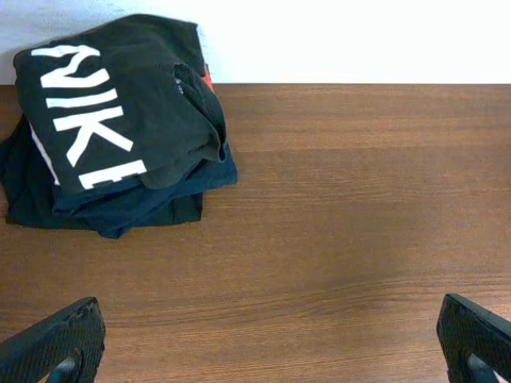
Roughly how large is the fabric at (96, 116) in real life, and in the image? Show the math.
True span ≈ 22.4 cm
Endpoints: (33, 135), (206, 84)
Apparent span = √((206 − 33)² + (135 − 84)²) = 180 px
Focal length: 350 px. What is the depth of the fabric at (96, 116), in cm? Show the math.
Distance from the camera = focal length × true span ÷ apparent span = 350 × 22.4 ÷ 180 = 43.6 cm
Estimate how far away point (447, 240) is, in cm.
57.0
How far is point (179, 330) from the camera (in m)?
0.470
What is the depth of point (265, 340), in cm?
47.8
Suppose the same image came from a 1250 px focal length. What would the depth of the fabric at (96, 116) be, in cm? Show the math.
Distance from the camera = focal length × true span ÷ apparent span = 1250 × 22.4 ÷ 180 = 155.6 cm
